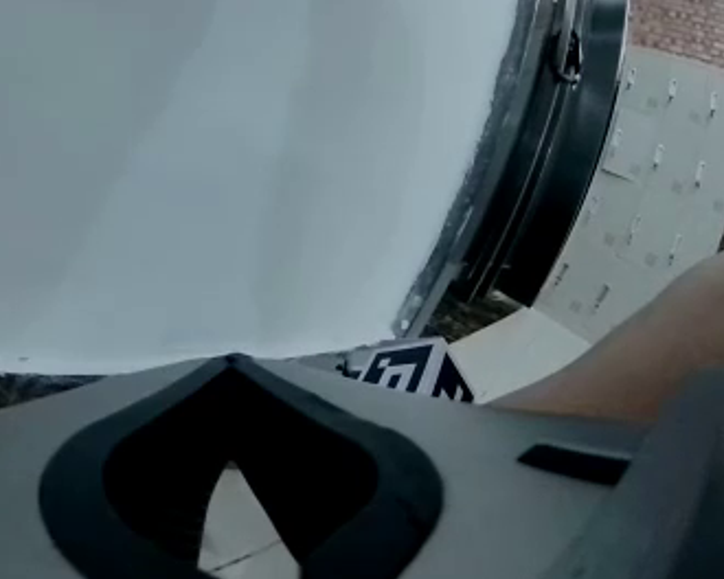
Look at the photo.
### please estimate depth for pixel (417, 143)
Measure in cm. Leave out the unit.
36.6

### is the camera less than 90cm away from pixel (431, 235)
yes

### Identify the one closer to the camera: pixel (220, 233) or pixel (496, 69).
pixel (220, 233)

### By how much does the camera's distance to pixel (424, 47) exceed its distance to pixel (198, 248)? Measure in cm. Leave out the unit.
5.6

### How far does pixel (352, 172) lie from the point of view of this shot? Measure in cm. Leave out the unit.
31.2

### Between pixel (220, 233) and pixel (198, 248), how far is it? Measure in cm. Leave out the unit.
2.1

